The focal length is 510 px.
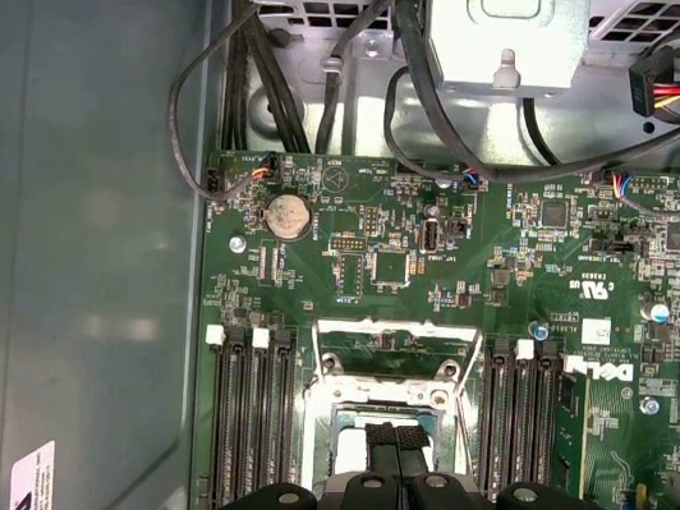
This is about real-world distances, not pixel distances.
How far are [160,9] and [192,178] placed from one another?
64mm

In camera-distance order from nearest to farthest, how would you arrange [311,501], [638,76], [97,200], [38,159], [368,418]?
[311,501] < [38,159] < [97,200] < [638,76] < [368,418]

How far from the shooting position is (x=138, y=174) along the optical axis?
181 mm

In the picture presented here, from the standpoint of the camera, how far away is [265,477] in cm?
23.7

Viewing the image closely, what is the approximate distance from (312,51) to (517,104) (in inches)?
4.14

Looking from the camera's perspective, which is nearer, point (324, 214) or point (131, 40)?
point (131, 40)

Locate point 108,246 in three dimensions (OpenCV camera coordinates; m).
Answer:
(-0.074, -0.003, 0.163)

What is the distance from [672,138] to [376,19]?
0.14 metres

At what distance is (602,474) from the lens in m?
0.23

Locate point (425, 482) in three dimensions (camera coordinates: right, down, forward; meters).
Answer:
(0.019, 0.051, 0.113)

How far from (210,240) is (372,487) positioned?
16.0 cm

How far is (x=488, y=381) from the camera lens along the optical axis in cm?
22.9

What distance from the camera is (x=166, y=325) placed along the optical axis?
0.698ft

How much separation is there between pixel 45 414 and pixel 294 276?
0.12m

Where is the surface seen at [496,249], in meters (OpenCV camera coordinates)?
(0.073, -0.002, 0.231)

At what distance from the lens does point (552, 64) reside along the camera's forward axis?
0.489 feet

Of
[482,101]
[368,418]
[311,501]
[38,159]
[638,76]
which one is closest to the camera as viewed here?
[311,501]

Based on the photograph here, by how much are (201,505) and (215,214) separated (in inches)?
5.38

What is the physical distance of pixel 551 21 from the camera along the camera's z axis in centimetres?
14.9

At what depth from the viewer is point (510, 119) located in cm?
24.3

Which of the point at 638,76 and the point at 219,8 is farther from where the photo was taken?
the point at 219,8

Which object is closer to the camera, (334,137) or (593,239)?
(593,239)

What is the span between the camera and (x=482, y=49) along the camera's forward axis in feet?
0.49
